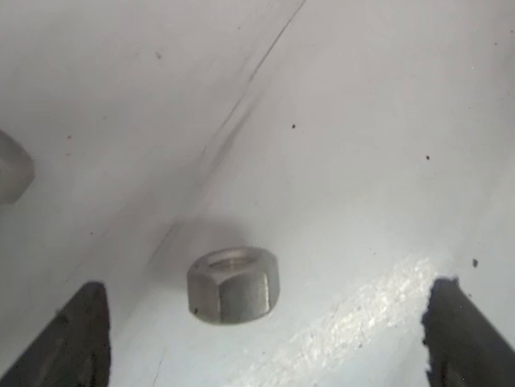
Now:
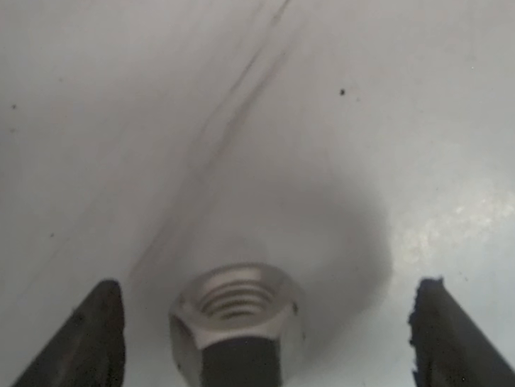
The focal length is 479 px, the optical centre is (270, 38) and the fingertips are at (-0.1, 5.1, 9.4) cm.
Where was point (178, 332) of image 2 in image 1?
[196, 284]
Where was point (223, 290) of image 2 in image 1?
[221, 260]
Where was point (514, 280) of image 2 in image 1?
[404, 253]
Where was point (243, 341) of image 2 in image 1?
[247, 277]
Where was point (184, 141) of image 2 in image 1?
[190, 160]
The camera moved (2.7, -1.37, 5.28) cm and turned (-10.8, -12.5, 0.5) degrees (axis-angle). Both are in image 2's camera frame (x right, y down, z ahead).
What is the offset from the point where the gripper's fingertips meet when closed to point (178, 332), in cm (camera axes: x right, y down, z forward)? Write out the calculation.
Same point in image 1: (196, 284)
Lens distortion: small
Corrected for the turn = (196, 284) rotated by (10.8, 12.5, -0.5) degrees = (305, 177)
Parallax in y = 177 - 332 = -155 px
Pixels from centre = 177 - 38 = 139 px
Depth = (focal length × move down - pixels from centre × move ahead) / parallax = (479 × (-1.37) - 139 × 5.28) / (-155) = (-656.23 - 733.92) / (-155) = -1390.15 / (-155) = 9.0 cm
Right of the camera ≈ -1.7 cm
Down from the camera ≈ 5.2 cm
From the fingertips = (right, down, depth) - fingertips = (-1.7, 5.2, 9.0) - (-0.1, 5.1, 9.4) = (-1.6, 0.1, -0.4) cm
Would closing now pinch that exact spot? yes
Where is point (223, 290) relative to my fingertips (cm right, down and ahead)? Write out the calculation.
Same point in image 1: (221, 260)
Lens distortion: small
Corrected for the turn = (221, 260) rotated by (10.8, 12.5, -0.5) degrees = (327, 158)
Parallax in y = 158 - 290 = -132 px
Pixels from centre = 158 - 38 = 120 px
Depth = (focal length × move down - pixels from centre × move ahead) / parallax = (479 × (-1.37) - 120 × 5.28) / (-132) = (-656.23 - 633.6) / (-132) = -1289.83 / (-132) = 9.8 cm
Right of the camera ≈ -0.9 cm
Down from the camera ≈ 4.8 cm
From the fingertips = (right, down, depth) - fingertips = (-0.9, 4.8, 9.8) - (-0.1, 5.1, 9.4) = (-0.8, -0.3, 0.4) cm
Would closing now pinch that exact spot? yes
